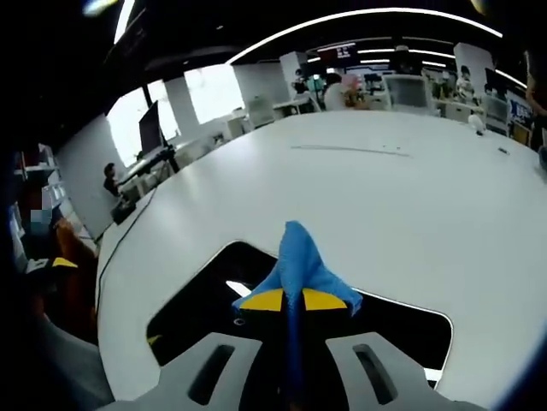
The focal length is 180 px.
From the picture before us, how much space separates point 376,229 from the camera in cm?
16.3

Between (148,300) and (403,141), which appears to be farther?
(403,141)

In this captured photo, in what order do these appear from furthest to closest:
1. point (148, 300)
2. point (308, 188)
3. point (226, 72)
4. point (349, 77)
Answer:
point (226, 72), point (349, 77), point (308, 188), point (148, 300)

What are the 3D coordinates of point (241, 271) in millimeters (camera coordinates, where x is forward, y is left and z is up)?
(159, 41, -58)

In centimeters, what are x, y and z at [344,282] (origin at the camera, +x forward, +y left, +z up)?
(13.0, -4.8, -5.8)

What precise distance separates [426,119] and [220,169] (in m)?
0.80

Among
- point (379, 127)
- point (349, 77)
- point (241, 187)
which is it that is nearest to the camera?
point (241, 187)

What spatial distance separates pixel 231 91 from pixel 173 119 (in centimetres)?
196.4

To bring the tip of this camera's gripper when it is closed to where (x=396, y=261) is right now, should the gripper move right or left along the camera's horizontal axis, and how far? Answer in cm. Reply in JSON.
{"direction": "right", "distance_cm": 8.4}

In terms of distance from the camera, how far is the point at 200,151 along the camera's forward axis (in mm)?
4359

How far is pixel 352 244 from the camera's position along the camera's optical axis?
15.9 cm

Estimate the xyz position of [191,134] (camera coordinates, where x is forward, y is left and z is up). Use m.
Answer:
(4.112, 2.512, 2.043)

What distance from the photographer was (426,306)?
0.285 ft

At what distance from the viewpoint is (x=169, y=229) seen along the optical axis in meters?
0.27

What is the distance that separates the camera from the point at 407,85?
1039 millimetres

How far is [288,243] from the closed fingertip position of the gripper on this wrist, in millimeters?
32

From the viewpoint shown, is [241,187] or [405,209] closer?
[405,209]

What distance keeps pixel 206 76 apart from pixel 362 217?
5819 millimetres

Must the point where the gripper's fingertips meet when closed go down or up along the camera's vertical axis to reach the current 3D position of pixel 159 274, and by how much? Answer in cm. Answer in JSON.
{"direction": "down", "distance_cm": 3.0}

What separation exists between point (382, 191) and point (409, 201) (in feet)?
0.13

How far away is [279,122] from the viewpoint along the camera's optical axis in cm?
90.7

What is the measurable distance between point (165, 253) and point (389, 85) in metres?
1.92

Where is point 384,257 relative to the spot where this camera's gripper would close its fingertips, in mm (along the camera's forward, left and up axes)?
(9, -75, 14)

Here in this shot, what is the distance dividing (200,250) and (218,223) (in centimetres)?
5.0

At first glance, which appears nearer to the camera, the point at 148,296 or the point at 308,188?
the point at 148,296

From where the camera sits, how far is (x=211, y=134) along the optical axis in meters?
4.45

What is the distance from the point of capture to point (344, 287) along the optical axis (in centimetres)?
11.2
